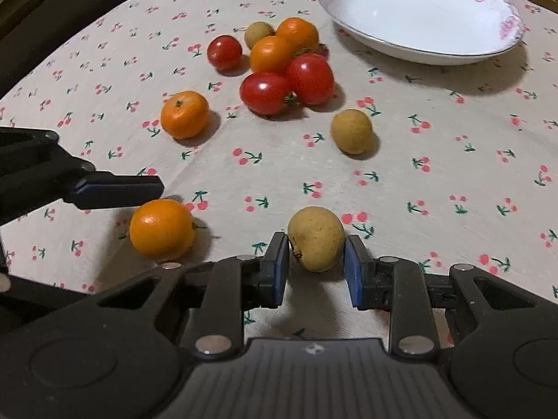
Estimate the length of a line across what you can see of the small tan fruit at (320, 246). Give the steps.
Physical span ≈ 2.9 cm
Endpoints: (307, 207), (328, 270)
Apparent span = √((328 − 307)² + (270 − 207)²) = 66 px
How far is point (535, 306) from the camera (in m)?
0.062
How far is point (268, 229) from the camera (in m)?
0.185
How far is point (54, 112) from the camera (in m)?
0.244
